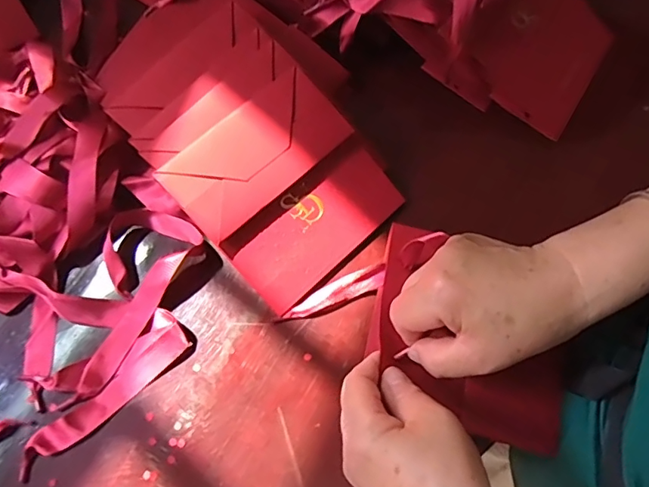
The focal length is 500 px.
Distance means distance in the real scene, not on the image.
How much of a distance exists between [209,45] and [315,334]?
0.805ft

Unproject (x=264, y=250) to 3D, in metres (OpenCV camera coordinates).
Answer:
(-0.046, 0.005, 0.374)

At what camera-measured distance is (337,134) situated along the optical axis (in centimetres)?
38.4

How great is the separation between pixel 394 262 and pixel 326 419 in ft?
0.397

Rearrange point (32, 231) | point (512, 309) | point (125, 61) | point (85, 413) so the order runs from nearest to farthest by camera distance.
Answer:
point (512, 309), point (85, 413), point (32, 231), point (125, 61)

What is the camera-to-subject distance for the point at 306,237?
38.3 centimetres

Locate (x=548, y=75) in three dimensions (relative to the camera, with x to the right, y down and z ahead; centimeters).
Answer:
(19.7, -14.8, 43.7)

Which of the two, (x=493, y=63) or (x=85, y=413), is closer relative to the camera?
(x=85, y=413)

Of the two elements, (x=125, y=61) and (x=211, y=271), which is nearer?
(x=211, y=271)

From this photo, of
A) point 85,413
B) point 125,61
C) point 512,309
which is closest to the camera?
point 512,309

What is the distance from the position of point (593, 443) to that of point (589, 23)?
0.370 metres

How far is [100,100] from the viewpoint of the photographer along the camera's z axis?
0.441 meters

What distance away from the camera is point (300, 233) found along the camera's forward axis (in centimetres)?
38.2

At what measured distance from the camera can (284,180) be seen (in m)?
0.373

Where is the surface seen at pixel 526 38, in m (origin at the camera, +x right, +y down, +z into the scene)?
(0.179, -0.181, 0.438)

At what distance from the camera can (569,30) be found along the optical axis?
0.453 m

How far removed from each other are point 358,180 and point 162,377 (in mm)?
210

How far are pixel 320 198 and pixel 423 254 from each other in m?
0.091

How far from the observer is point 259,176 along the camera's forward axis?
0.369 m

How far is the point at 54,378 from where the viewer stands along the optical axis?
1.171 feet

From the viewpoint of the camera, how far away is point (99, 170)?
394 millimetres

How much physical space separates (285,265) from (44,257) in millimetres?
190
